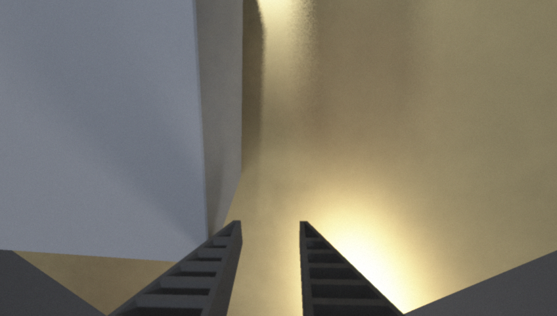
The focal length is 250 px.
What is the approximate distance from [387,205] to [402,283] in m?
0.10

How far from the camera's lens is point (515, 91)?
0.18 m

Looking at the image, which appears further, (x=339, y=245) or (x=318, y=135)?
(x=339, y=245)

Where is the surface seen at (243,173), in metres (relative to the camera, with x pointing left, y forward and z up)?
(0.030, 0.210, -0.013)

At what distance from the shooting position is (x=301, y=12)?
6.41 inches

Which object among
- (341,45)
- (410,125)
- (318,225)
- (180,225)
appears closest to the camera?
(180,225)

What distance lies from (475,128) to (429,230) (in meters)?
0.10

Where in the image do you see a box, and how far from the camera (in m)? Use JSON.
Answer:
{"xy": [118, 125], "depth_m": 0.095}

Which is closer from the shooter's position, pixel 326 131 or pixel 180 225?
pixel 180 225

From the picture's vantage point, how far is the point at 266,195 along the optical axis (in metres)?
0.22

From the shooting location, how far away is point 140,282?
0.26 metres

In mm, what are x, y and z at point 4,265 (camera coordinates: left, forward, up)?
(1209, 1092, -475)

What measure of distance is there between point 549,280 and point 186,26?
162.7 centimetres

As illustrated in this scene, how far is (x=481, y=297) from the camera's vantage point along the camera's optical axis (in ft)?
3.61

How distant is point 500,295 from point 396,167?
138.7 centimetres

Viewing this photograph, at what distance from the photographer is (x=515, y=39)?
0.17 metres

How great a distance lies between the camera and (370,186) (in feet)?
0.69

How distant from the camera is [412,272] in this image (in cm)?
24.9
